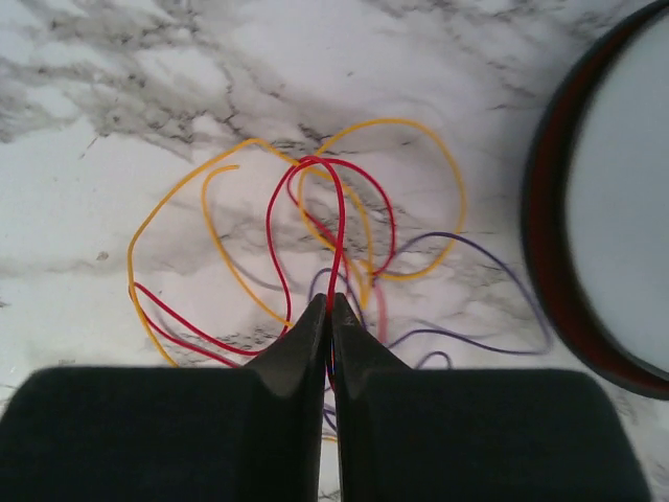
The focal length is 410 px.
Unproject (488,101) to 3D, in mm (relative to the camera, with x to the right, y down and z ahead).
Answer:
(79, -78, 211)

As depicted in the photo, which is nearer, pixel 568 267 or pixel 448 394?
pixel 448 394

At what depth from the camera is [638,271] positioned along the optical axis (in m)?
0.21

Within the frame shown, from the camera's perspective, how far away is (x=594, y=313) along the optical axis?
20.5cm

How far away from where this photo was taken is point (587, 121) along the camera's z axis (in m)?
0.19

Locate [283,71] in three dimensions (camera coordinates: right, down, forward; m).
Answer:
(-0.026, -0.089, 0.201)

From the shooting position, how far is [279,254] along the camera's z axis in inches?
8.38

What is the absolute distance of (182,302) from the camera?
0.21 meters

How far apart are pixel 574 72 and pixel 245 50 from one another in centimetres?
15.5

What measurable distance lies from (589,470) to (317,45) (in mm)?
210

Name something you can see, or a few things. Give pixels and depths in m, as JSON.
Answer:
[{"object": "round white dish", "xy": [627, 209], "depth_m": 0.204}]

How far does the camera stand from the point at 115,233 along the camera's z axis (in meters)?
0.20

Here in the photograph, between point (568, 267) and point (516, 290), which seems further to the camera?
point (516, 290)

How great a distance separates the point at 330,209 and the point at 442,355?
102 millimetres

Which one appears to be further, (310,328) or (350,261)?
(350,261)

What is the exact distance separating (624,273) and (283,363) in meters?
0.20

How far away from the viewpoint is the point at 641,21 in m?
0.18

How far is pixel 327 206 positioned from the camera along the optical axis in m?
0.21
